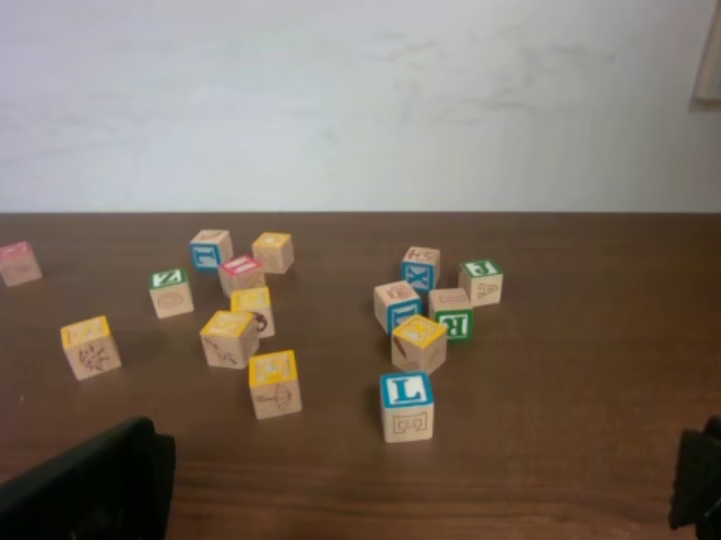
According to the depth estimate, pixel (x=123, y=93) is 0.593 metres from the camera.
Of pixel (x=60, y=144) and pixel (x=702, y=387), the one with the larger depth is pixel (x=60, y=144).
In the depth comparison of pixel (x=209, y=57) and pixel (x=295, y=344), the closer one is pixel (x=295, y=344).
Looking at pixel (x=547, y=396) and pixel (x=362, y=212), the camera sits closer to pixel (x=547, y=396).
